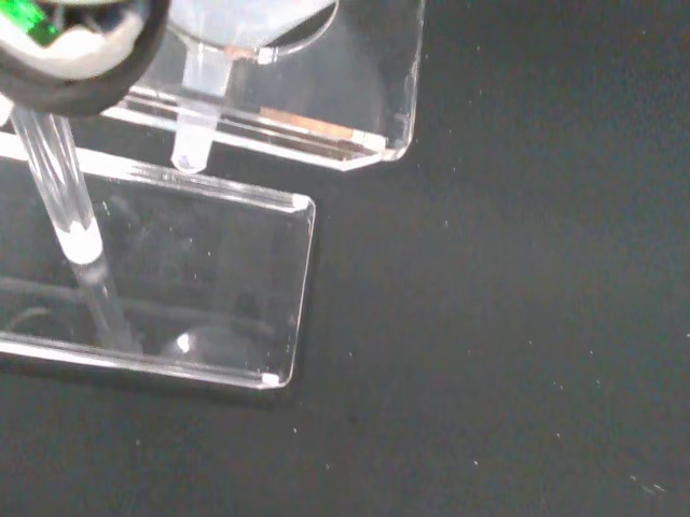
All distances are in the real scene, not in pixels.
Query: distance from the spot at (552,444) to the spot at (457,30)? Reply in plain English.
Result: Straight-line distance, the spot at (552,444) to the spot at (457,30): 24.9 cm.
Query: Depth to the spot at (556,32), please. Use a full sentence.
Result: The spot at (556,32) is at a depth of 42.4 cm.
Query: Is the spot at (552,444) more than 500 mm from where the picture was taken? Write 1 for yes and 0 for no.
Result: 0
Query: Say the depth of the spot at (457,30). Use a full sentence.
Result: From the viewpoint of this photo, the spot at (457,30) is 40.7 cm away.
